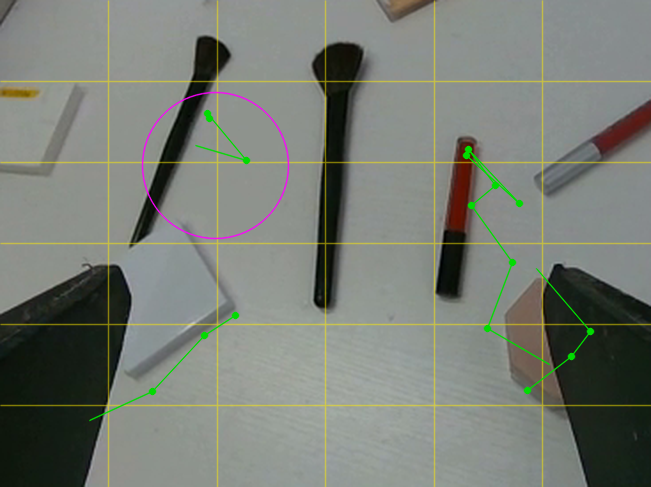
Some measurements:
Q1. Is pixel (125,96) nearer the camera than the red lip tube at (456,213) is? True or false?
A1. False

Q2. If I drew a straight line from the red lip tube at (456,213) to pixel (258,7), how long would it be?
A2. 10 in

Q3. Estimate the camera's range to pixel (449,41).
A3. 19 in

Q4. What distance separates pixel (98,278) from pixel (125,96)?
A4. 17 in

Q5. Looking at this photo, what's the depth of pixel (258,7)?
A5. 21 in

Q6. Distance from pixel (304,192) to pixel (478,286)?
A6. 5 in

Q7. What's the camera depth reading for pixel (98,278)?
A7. 5 in

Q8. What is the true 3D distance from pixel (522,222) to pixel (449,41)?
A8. 6 in

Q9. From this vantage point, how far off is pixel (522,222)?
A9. 16 in

